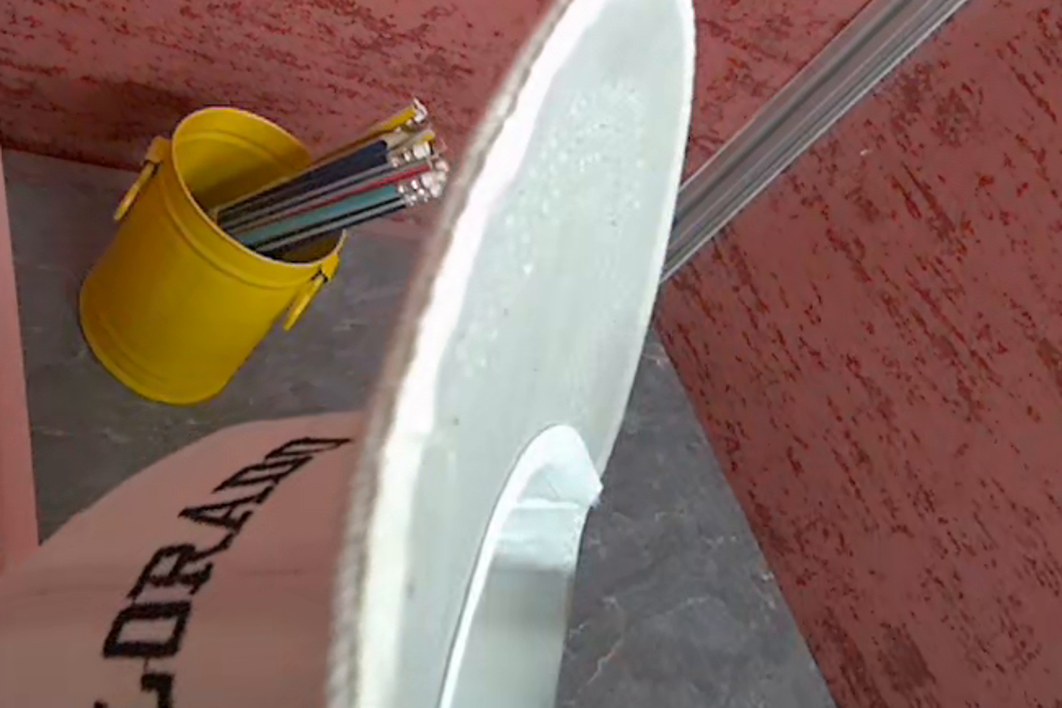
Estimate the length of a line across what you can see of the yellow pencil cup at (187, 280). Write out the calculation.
Physical size ≈ 14.5 cm
Endpoints: (115, 376), (295, 139)
Size in pixels = √((295 − 115)² + (376 − 139)²) = 298 px
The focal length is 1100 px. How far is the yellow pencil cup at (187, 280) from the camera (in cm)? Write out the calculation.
Distance = focal length × physical size ÷ size in pixels = 1100 × 14.5 ÷ 298 = 53.5 cm
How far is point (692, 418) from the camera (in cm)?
83.3
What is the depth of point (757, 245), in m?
0.88
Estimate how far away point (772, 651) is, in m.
0.72
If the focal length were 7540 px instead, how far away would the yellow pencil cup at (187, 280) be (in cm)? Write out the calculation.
Distance = focal length × physical size ÷ size in pixels = 7540 × 14.5 ÷ 298 = 366.9 cm
